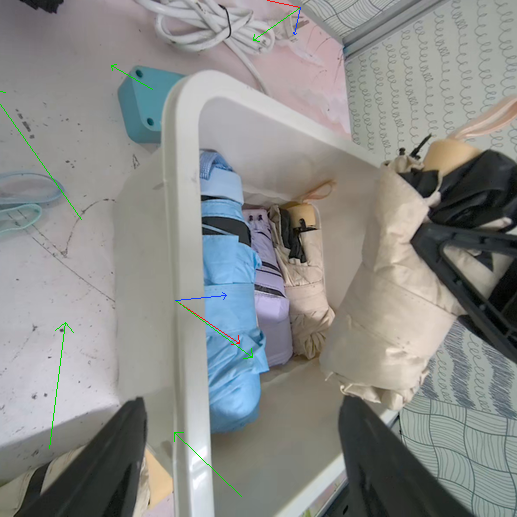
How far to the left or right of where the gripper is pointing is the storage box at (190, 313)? left 0.022 meters
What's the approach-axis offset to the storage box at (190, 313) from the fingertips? approximately 0.033 meters
